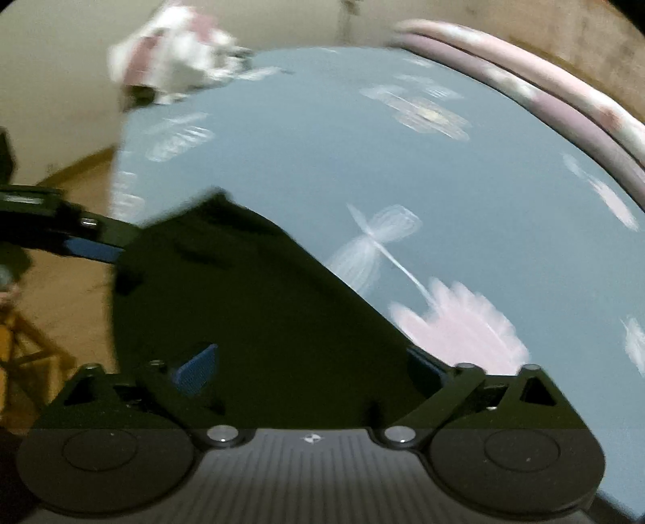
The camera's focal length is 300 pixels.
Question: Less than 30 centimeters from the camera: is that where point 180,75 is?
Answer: no

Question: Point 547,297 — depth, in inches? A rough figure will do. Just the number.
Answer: 10

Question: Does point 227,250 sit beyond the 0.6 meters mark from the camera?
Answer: no

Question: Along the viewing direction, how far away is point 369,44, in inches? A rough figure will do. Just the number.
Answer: 56

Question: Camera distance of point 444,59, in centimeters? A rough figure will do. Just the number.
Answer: 86

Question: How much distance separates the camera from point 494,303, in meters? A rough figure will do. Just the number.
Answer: 0.25

